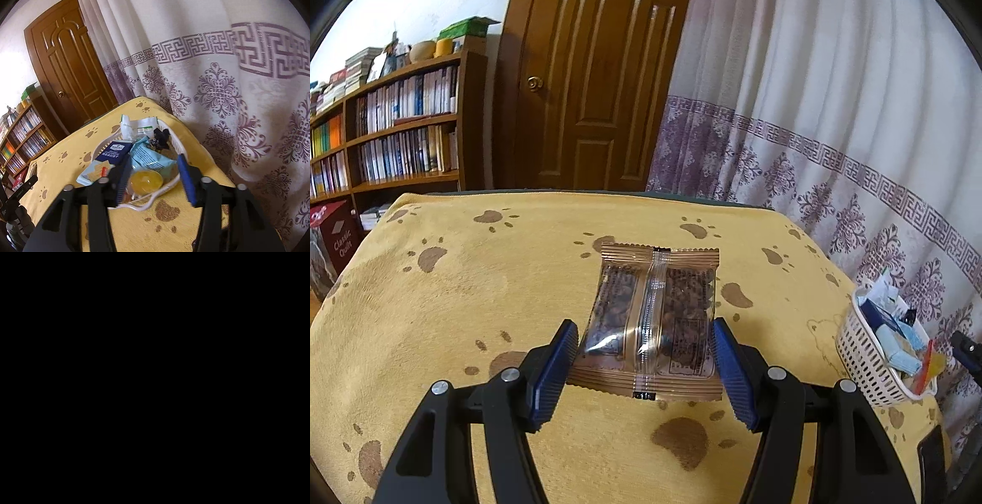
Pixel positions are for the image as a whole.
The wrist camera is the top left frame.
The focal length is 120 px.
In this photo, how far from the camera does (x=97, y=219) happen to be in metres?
0.043

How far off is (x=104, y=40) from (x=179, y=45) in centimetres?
84.7

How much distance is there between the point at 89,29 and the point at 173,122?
1.092 meters

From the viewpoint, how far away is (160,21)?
0.596 feet

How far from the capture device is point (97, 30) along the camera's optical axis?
66.6cm

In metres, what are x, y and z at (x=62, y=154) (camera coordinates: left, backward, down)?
(0.401, -0.409, 0.122)

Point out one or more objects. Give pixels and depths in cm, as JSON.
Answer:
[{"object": "patterned curtain", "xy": [235, 95], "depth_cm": 22.0}, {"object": "dark blue cracker pack", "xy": [113, 153], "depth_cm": 21.0}, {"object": "light blue packet", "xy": [149, 159], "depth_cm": 17.8}, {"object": "white basket", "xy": [165, 187], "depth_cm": 13.6}, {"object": "white packet", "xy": [143, 128], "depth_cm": 25.0}, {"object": "yellow jelly cup", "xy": [146, 181], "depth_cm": 14.4}]

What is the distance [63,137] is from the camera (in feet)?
3.838

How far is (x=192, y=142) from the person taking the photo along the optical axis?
0.851 feet

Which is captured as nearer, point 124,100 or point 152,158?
point 152,158

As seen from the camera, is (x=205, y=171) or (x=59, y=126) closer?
(x=205, y=171)

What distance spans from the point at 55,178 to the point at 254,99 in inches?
21.72

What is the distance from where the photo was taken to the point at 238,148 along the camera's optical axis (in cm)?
15.4

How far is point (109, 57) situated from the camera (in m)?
0.806

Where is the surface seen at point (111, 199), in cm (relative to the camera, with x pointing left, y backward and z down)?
(2.7, -6.4, 4.7)

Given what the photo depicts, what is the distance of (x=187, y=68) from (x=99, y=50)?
93.4 cm

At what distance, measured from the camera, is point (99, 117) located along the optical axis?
55.3 cm

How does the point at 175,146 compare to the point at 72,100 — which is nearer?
the point at 175,146
